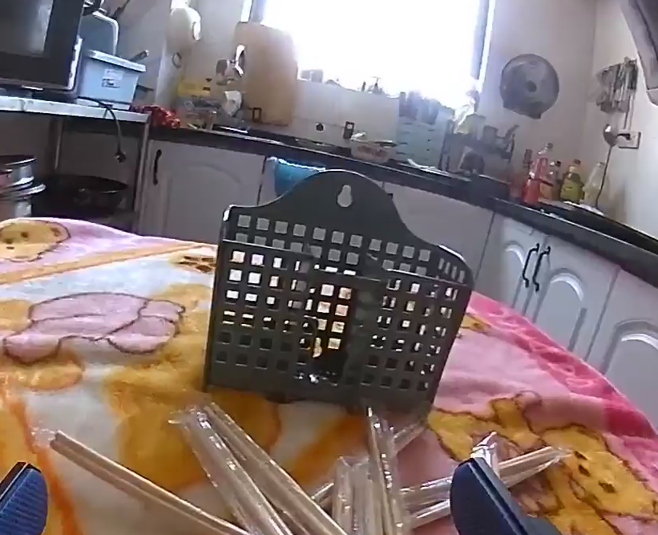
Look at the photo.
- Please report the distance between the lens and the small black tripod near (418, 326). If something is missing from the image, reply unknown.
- unknown
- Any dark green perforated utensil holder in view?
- yep
